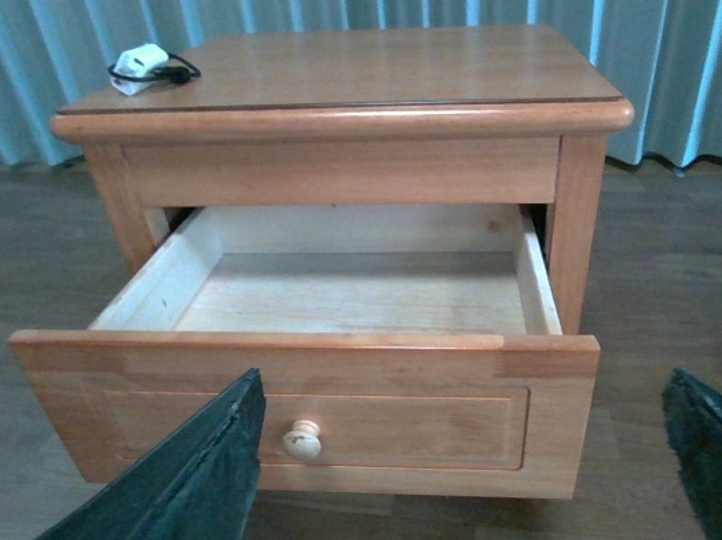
Under 200 mm from my fingertips to the round knob? Return a boolean.

false

